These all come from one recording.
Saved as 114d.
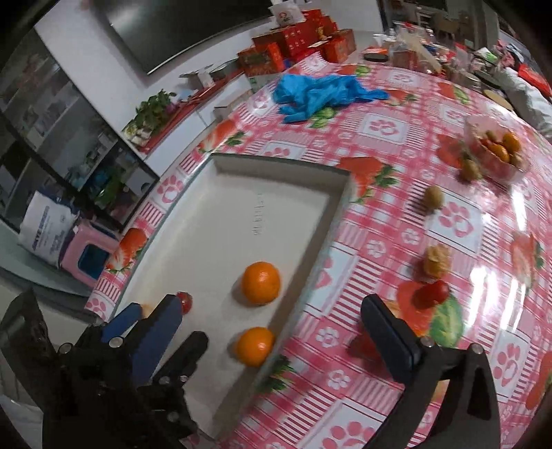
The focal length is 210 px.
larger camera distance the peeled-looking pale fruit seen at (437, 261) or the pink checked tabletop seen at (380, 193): pink checked tabletop
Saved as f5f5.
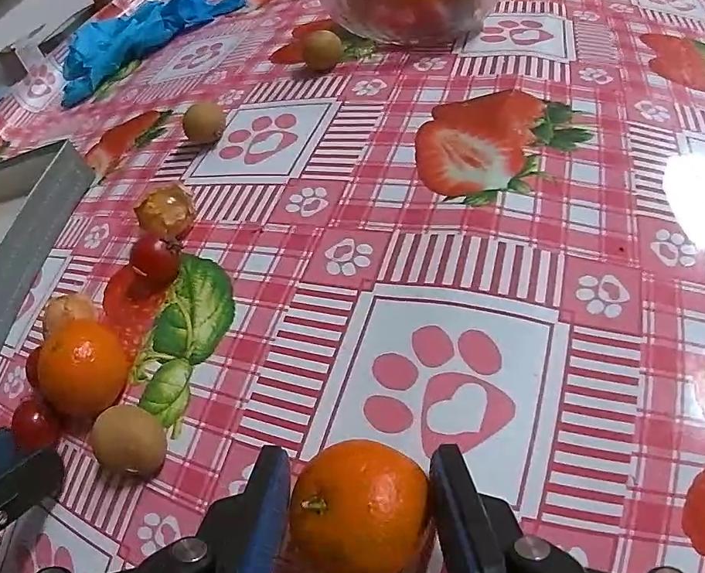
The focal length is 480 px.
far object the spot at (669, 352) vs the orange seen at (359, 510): spot at (669, 352)
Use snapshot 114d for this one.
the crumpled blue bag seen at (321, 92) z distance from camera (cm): 29.8
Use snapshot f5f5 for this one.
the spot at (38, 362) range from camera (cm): 16.1
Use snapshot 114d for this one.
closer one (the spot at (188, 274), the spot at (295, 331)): spot at (295, 331)
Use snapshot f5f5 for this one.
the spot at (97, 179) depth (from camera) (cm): 28.5
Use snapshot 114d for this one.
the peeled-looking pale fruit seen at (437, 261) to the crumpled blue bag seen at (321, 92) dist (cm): 31.9
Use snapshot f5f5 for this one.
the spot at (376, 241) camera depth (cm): 18.7
